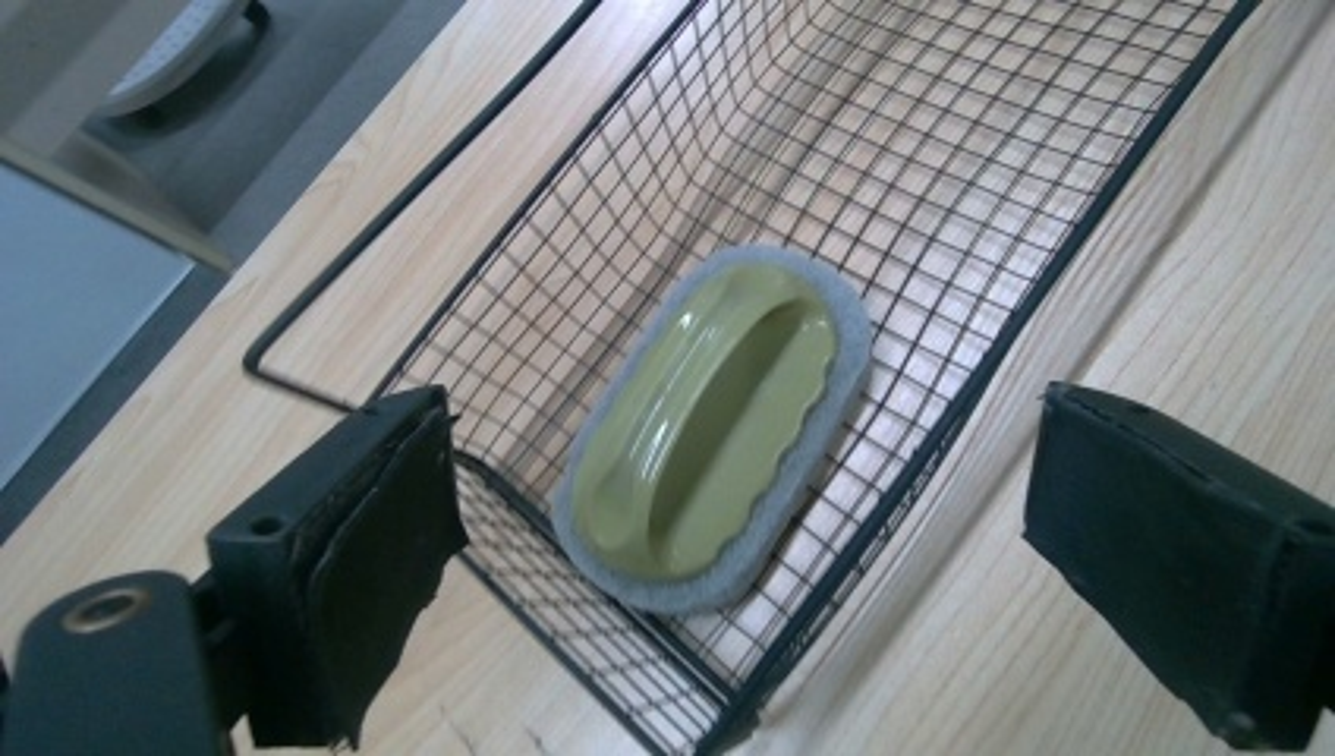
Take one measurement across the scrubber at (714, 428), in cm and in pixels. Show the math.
True span: about 13.5 cm
Edge pixels: (611, 595), (817, 263)
Span in the image = sqrt((817 - 611)^2 + (595 - 263)^2) = 391 px
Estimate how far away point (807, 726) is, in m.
0.217
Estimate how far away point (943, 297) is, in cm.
24.8
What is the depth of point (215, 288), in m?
1.291
